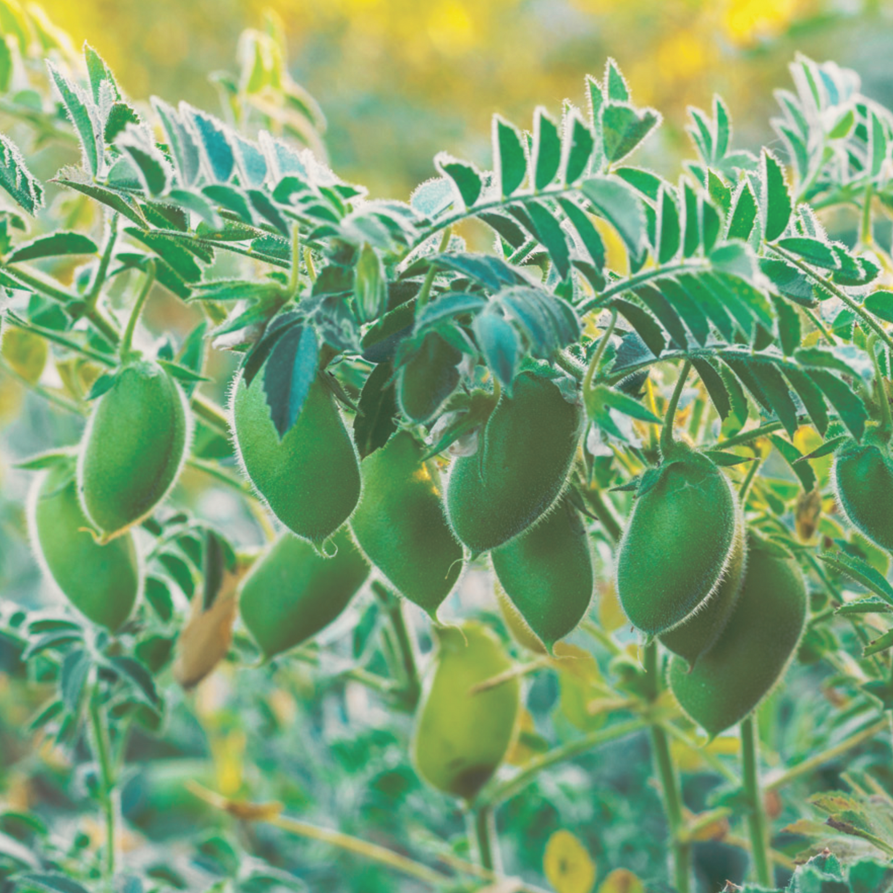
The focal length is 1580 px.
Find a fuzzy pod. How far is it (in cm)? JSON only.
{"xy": [746, 643], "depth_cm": 19.9}
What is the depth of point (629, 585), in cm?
18.3
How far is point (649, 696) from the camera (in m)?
0.249
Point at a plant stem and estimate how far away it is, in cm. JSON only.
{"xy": [105, 784], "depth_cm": 26.6}
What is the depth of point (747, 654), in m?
0.198
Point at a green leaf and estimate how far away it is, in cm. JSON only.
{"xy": [80, 118], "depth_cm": 18.1}
